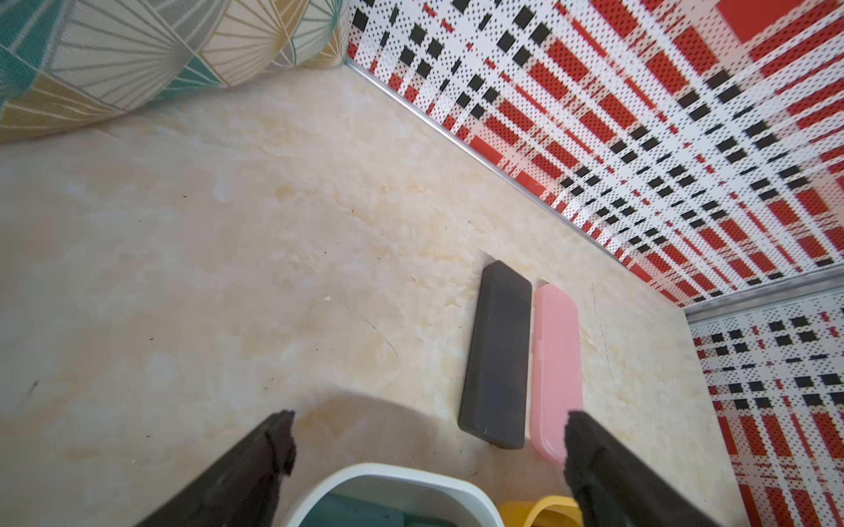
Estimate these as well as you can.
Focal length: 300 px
[request] Assuming the camera doesn't move, which way should the pink case at 555,383 be pushed sideways so it sits in the horizontal centre of the image?
(a) right (b) left
[reply] b
[request] State which side of the image the black case at 490,418 should be moved toward to align with the gripper.
(a) right (b) left
[reply] b
[request] Relative to the yellow tub at 514,511, how far left/right, up/down and forward/back is the pink case at 555,383, using the camera's directions?
(a) 0.09 m right, 0.05 m up and 0.13 m forward (b) 0.09 m left, 0.05 m up and 0.13 m forward (c) 0.09 m left, 0.05 m down and 0.13 m forward (d) 0.09 m right, 0.05 m down and 0.13 m forward
[reply] a
[request] is the black case at 490,418 down or up from the yellow tub at 514,511 in the photo? choose one
(a) up (b) down
[reply] a
[request] In the direction the gripper is pointing, would moving 0.3 m leave the fingertips short of the black case at 490,418?
(a) Yes (b) No
[reply] b
